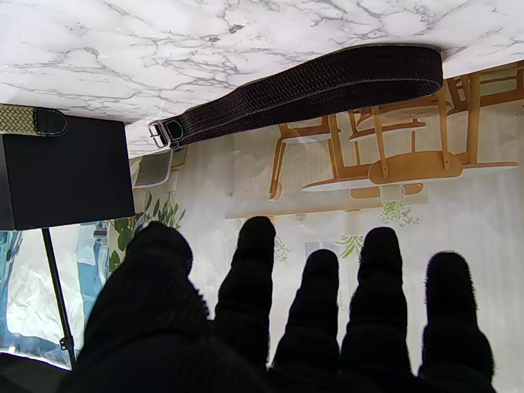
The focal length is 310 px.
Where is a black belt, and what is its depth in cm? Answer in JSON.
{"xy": [363, 75], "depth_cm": 29.3}
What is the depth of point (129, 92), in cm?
35.4
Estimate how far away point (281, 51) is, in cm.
28.7
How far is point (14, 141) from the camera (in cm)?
36.7
